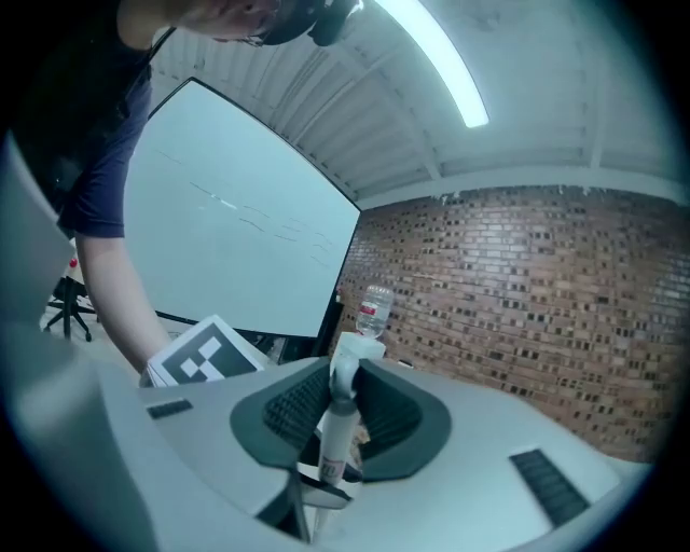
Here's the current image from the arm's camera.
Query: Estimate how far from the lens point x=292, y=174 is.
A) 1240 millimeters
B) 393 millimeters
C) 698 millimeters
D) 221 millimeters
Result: C)
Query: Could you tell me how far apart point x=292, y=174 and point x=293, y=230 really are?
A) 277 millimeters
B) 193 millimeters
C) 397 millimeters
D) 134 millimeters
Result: A)
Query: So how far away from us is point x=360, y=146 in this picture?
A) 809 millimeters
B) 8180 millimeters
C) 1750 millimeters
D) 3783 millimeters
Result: C)
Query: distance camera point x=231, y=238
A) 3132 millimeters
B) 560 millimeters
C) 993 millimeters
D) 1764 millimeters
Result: B)
